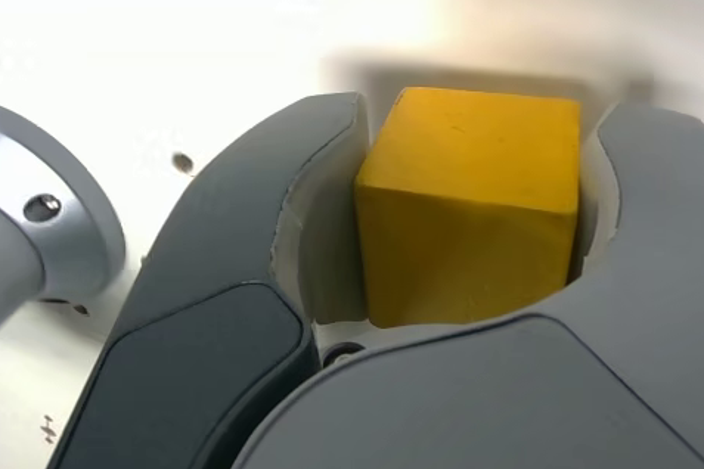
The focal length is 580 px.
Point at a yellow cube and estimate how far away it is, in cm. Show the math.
Location: (471, 204)
Opposite edges: (356, 207), (577, 207)
Size in the image = 577 - 356 = 221 px
Real size ≈ 3.9 cm
Depth = focal length · real size / size in the image = 580 · 3.9 / 221 = 10.2 cm
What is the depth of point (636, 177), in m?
0.083
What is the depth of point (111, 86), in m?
0.197
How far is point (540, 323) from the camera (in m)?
0.063
